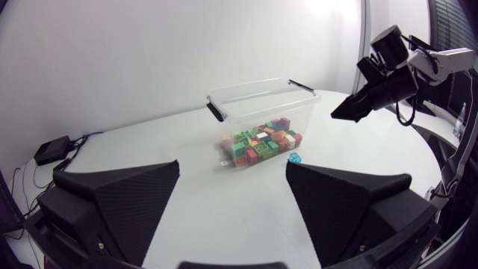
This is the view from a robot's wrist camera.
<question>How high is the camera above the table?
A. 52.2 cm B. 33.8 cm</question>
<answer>B</answer>
